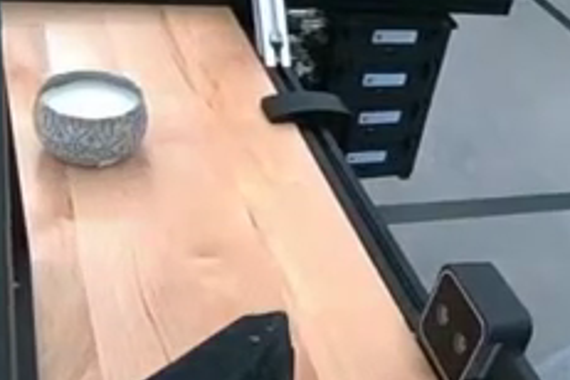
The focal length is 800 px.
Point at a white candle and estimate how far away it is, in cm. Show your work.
Position in the image: (92, 99)
Opposite edges: (43, 98), (136, 98)
Span in the image = 136 − 43 = 93 px
Physical span ≈ 5.2 cm
Distance from the camera = focal length × physical span ÷ span in the image = 800 × 5.2 ÷ 93 = 44.7 cm
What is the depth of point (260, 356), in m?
0.086
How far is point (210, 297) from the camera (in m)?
0.402
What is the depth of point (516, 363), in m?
0.351
